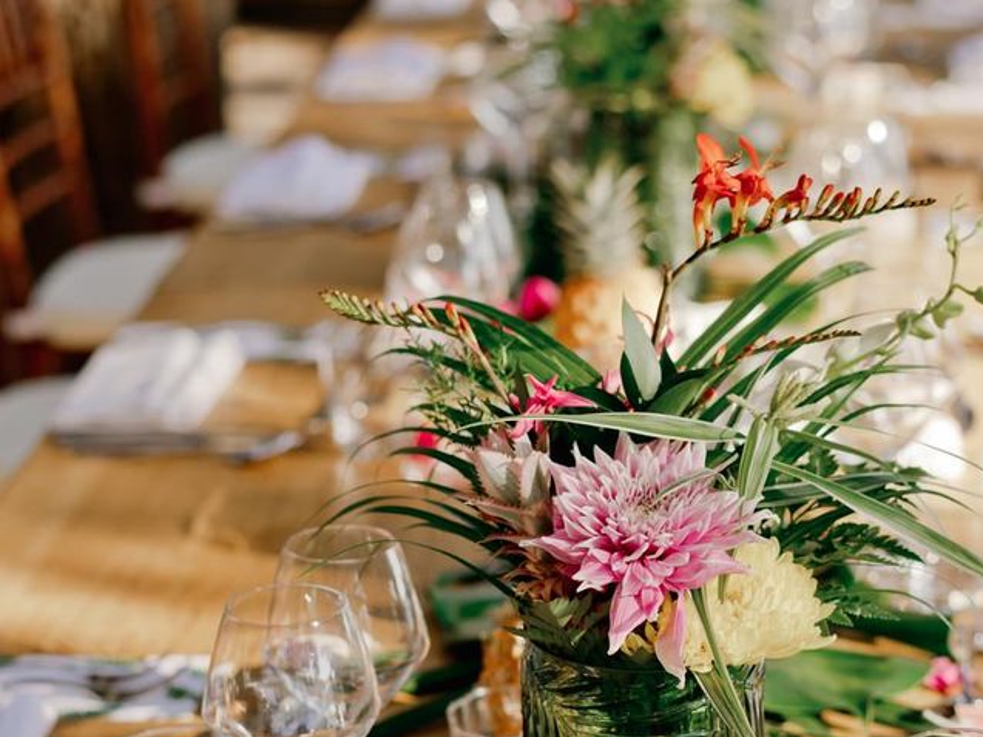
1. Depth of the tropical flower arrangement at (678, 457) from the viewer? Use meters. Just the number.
1.34
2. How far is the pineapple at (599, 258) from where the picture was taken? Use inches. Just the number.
90
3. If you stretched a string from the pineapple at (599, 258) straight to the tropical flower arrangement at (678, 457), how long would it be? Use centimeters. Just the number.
96
